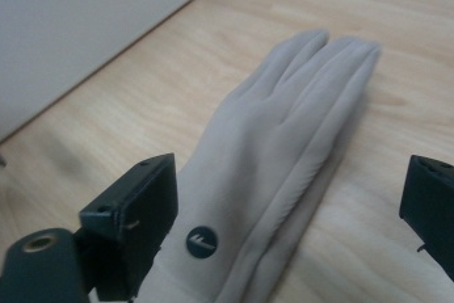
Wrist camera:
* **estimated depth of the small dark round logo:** 142 mm
